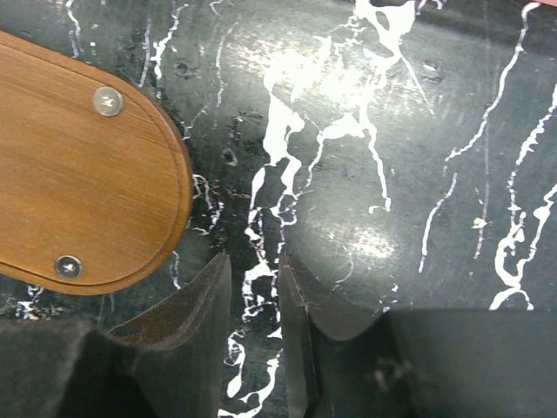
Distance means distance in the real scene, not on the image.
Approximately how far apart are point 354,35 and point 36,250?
0.17 m

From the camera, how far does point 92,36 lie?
0.17 meters

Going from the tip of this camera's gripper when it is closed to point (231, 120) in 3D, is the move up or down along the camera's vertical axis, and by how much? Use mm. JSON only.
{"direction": "up", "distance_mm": 61}

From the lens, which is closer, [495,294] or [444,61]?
[444,61]

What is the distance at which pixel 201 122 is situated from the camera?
0.18 metres

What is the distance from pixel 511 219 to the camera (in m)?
0.20

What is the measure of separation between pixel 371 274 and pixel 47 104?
0.17 meters

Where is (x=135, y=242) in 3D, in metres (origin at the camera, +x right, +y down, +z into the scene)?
(-0.063, 0.015, 0.163)

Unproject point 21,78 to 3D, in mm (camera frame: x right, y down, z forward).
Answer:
(-103, -52, 145)

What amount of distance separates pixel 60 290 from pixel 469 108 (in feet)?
0.69

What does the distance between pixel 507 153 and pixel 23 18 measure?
0.24 metres

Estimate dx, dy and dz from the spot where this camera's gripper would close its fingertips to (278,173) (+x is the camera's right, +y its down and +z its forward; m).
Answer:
(0.015, -0.036, 0.038)

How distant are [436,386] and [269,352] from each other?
18.4 cm

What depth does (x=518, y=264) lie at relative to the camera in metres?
0.20

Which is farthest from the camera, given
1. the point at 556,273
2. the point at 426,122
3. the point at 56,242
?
the point at 556,273

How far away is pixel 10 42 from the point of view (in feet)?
0.47

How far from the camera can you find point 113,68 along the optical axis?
0.17 metres

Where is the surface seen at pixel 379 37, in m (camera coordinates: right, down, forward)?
(0.046, -0.078, 0.174)

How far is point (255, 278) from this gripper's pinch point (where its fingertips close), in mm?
54

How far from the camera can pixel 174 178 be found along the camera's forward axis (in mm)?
158

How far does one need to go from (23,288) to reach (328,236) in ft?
0.54

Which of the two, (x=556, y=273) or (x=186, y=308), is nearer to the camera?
(x=186, y=308)

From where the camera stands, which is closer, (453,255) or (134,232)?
(134,232)

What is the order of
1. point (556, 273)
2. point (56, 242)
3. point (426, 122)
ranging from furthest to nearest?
point (556, 273)
point (426, 122)
point (56, 242)

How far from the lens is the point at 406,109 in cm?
18.3

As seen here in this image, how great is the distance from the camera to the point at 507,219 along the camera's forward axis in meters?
0.20

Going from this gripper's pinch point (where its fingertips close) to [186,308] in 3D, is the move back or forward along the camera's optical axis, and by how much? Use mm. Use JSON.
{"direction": "back", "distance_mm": 58}
